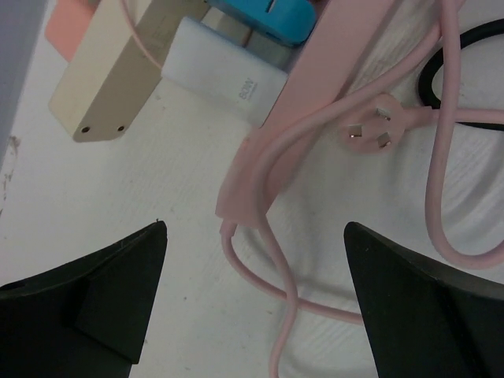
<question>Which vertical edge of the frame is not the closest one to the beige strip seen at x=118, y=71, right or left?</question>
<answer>right</answer>
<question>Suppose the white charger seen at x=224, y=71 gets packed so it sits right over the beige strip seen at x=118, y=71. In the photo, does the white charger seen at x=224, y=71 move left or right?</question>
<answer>left</answer>
